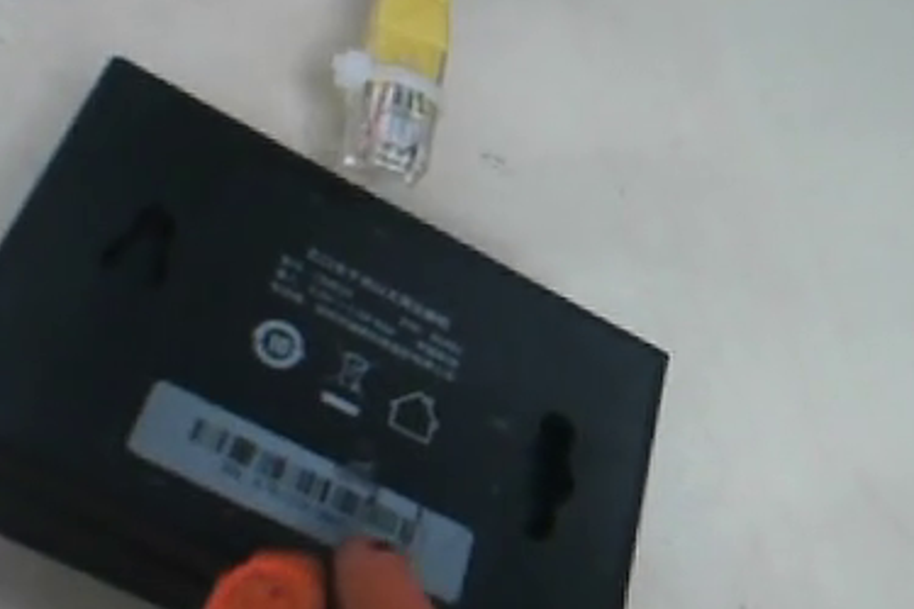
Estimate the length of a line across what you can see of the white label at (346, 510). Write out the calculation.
Physical size ≈ 3.9 cm
Edges: (141, 414), (467, 568)
Size in pixels = sqrt((467 - 141)^2 + (568 - 414)^2) = 361 px
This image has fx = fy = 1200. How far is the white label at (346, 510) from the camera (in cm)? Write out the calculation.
Depth = focal length * physical size / size in pixels = 1200 * 3.9 / 361 = 13.0 cm
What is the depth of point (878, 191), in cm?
22.3
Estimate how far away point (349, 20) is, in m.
0.190
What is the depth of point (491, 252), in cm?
18.1
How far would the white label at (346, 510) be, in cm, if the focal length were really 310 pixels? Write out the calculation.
Depth = focal length * physical size / size in pixels = 310 * 3.9 / 361 = 3.3 cm
